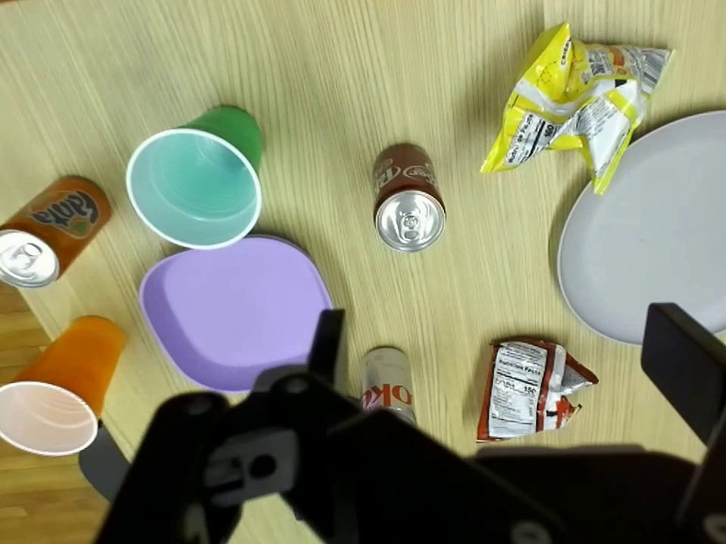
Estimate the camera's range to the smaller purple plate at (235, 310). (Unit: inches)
23.3 inches
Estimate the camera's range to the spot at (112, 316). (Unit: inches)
23.6 inches
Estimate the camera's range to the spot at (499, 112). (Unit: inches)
18.7 inches
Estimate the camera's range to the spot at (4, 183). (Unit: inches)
20.7 inches
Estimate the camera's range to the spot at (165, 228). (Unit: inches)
16.3 inches
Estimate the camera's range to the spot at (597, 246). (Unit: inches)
21.3 inches
